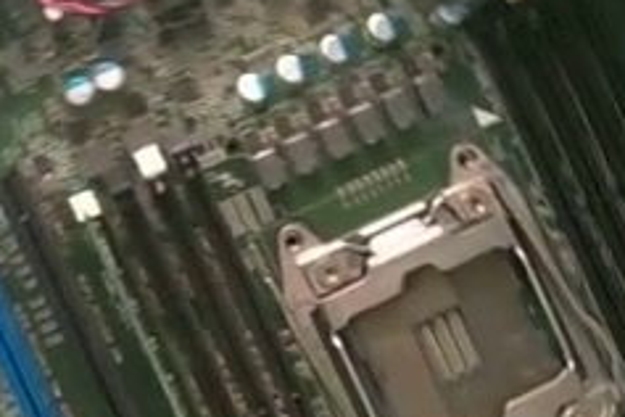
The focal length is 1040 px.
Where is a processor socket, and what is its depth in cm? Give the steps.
Location: (444, 328)
Endpoints: (336, 396), (567, 286)
Size in the image = √((567 - 336)² + (396 - 286)²) = 256 px
Real size ≈ 7.5 cm
Depth = focal length × real size / size in the image = 1040 × 7.5 / 256 = 30.5 cm
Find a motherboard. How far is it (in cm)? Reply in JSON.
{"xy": [323, 270], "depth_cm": 30.1}
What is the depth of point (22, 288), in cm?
30.8
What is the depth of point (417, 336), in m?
0.304
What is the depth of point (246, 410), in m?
0.305
